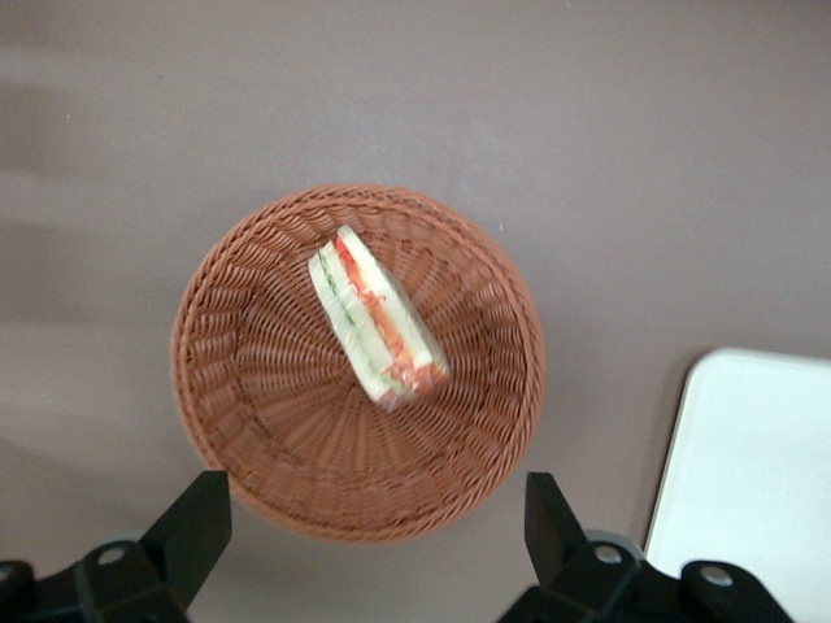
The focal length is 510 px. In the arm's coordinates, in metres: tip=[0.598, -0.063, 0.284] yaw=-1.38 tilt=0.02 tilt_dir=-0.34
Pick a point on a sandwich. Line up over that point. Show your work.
Sandwich: at (377, 331)
Spot straight below the gripper: (395, 366)
Gap right in the image ≈ -0.013 m
Gap up in the image ≈ 0.019 m
Image right, in the arm's axes = (cos(yaw), sin(yaw)) = (cos(-1.38), sin(-1.38)) = (0.190, -0.982)
Image up, in the arm's axes = (-sin(yaw), cos(yaw)) = (0.982, 0.190)
Move = gap right · image right + gap up · image up = -0.013 · (0.190, -0.982) + 0.019 · (0.982, 0.190) = (0.016, 0.016) m
New position = tip + move = (0.598, -0.063) + (0.016, 0.016) = (0.614, -0.047) m
Length of the move = √(0.016² + 0.016²) = 0.023 m
Lined up already (within 0.02 m)? 0.023 ≥ 0.02, so no
